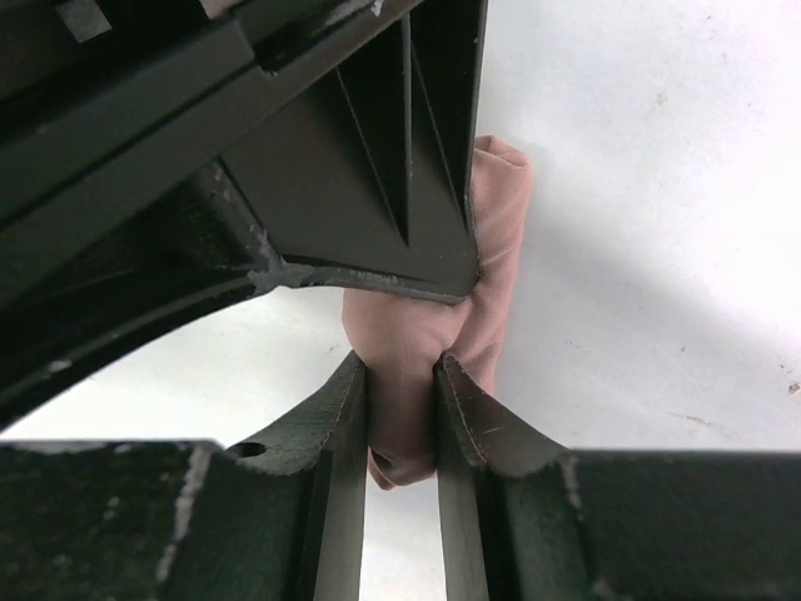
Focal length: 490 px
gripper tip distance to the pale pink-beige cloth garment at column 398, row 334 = 2.9 cm.
